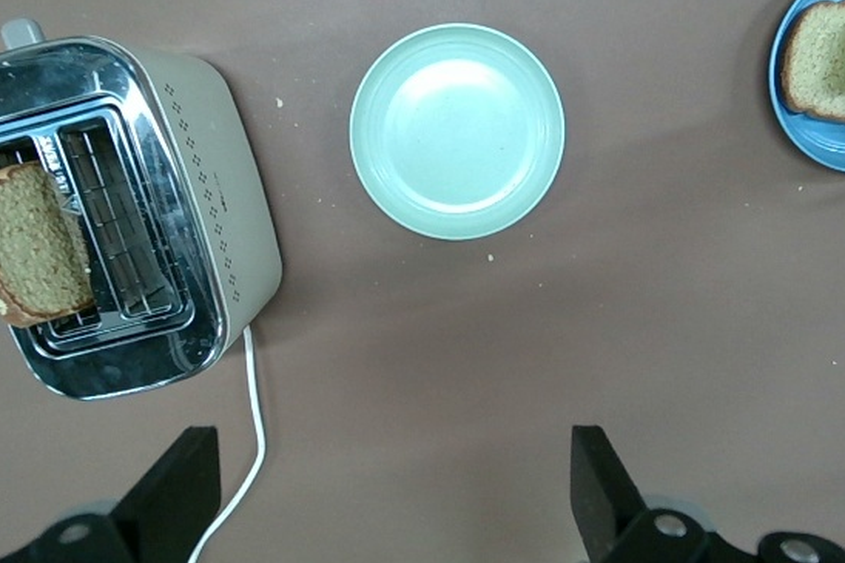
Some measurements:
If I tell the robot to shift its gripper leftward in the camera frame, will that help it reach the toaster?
Yes

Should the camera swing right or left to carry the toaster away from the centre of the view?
Right

